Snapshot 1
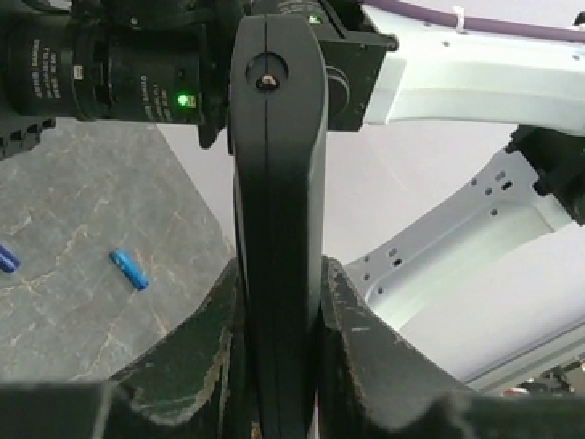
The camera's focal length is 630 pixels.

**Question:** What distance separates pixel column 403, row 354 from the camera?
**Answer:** 3.5 in

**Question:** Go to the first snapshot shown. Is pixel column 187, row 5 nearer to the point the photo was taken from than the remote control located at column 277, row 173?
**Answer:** no

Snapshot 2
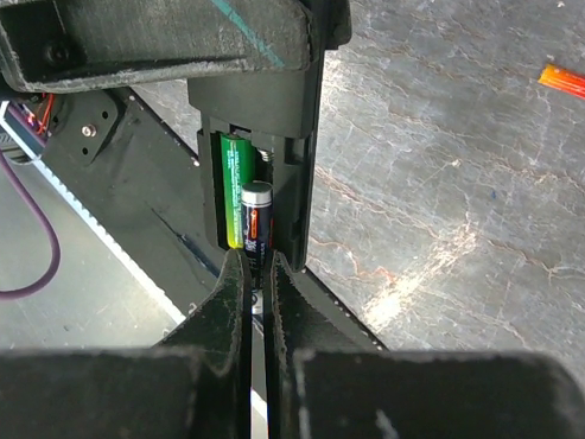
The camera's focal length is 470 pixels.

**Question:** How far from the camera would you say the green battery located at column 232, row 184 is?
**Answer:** 5.4 in

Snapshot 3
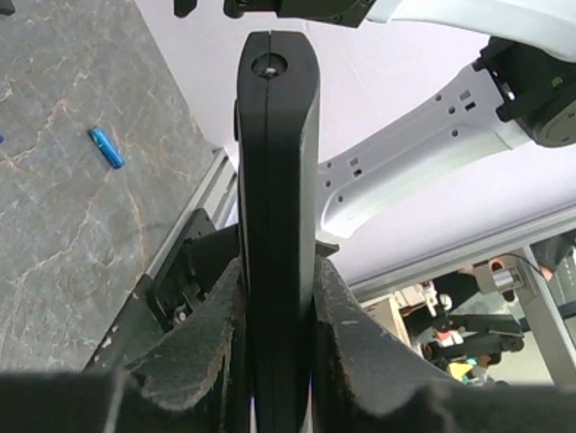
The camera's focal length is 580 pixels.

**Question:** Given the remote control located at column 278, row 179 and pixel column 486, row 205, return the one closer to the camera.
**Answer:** the remote control located at column 278, row 179

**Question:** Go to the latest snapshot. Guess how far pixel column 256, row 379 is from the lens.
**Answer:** 4.7 in

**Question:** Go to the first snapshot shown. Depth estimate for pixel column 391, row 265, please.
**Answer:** 20.0 in

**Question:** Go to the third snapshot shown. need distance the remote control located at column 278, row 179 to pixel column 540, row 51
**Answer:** 14.3 in

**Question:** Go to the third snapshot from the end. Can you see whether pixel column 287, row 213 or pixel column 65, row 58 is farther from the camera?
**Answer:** pixel column 65, row 58

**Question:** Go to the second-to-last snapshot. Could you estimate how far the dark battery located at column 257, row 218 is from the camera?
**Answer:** 5.3 in

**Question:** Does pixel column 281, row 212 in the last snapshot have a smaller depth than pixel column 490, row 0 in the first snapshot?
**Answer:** yes

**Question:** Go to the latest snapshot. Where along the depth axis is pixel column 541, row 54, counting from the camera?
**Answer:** 15.3 in

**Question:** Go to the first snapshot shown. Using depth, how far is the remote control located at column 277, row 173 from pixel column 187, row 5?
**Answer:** 9.2 in

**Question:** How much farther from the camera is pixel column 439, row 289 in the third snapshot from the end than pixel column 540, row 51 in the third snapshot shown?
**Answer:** 4.6 in

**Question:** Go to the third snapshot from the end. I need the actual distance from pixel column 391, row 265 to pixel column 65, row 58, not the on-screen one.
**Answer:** 11.8 in

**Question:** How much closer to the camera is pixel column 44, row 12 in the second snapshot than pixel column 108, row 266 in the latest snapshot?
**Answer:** 13.1 in

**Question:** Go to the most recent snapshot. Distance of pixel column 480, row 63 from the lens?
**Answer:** 16.8 in

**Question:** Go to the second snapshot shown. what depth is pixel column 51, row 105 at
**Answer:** 15.0 in

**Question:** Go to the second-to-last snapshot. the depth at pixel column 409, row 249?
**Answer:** 12.2 in

